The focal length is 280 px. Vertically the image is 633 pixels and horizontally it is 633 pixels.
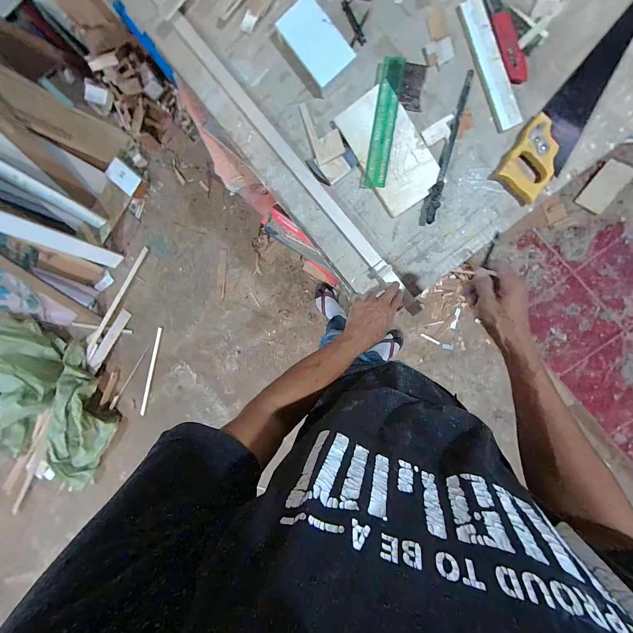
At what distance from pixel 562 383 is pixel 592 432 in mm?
235

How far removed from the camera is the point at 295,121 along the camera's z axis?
0.63 m

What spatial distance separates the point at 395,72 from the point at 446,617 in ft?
2.68

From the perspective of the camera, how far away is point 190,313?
1.52m

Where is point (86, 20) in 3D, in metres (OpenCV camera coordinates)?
(-0.905, -1.167, 1.098)

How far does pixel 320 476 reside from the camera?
0.21m

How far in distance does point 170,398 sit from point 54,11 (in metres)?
1.70

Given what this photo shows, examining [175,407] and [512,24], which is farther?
[175,407]

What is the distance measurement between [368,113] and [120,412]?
1.93 m

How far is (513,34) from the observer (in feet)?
1.80

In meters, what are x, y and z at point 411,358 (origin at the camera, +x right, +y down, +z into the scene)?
(0.455, 0.200, 1.333)

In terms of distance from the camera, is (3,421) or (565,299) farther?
(3,421)

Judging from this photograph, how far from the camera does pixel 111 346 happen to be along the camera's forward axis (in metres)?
1.58

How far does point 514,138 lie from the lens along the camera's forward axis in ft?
1.90

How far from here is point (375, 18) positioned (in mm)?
589

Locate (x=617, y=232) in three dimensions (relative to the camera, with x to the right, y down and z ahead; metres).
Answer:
(1.170, -0.328, 1.084)

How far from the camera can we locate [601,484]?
303 mm

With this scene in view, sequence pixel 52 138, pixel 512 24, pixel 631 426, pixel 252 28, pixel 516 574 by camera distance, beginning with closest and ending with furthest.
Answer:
1. pixel 516 574
2. pixel 512 24
3. pixel 252 28
4. pixel 631 426
5. pixel 52 138

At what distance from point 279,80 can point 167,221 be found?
110.6cm

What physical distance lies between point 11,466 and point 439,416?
2.79m

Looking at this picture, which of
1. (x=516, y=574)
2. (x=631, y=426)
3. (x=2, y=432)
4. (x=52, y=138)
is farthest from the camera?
(x=2, y=432)

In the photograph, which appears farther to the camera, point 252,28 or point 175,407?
point 175,407

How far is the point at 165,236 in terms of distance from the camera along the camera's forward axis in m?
1.50
